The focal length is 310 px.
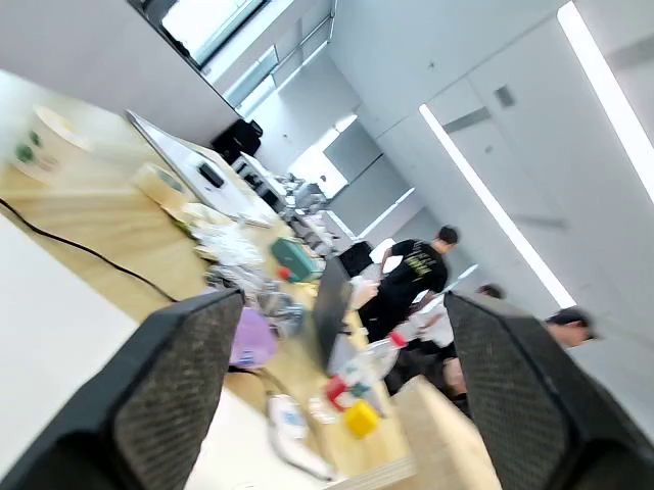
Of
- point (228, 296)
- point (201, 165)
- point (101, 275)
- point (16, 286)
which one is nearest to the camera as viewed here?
point (228, 296)

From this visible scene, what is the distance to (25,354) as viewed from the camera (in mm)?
265

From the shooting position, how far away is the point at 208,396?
3.08 inches

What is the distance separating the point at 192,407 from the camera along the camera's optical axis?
71 mm

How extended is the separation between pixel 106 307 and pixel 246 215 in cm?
98.3

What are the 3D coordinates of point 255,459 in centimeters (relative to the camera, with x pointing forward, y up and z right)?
(38.5, -23.6, -10.2)

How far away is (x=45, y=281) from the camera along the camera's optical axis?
0.333m

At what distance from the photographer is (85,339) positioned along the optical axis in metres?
0.321

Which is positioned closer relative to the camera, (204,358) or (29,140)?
(204,358)

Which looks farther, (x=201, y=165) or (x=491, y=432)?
(x=201, y=165)

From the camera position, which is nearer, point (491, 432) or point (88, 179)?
point (491, 432)

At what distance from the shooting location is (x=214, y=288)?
0.638 metres

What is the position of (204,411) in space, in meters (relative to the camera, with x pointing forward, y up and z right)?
(0.077, -0.035, -0.033)

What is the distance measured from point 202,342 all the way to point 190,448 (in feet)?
0.077

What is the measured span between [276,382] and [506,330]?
0.562 metres

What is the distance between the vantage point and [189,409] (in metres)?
0.069

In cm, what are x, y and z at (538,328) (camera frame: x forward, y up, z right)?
(6.4, -1.2, 4.1)

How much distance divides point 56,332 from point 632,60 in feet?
8.691

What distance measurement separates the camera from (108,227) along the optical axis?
1.713 ft

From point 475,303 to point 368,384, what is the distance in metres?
0.558

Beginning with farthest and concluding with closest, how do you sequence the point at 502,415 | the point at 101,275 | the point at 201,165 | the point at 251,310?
the point at 201,165 → the point at 251,310 → the point at 101,275 → the point at 502,415

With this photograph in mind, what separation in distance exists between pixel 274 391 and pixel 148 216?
452 millimetres

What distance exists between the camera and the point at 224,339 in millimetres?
87
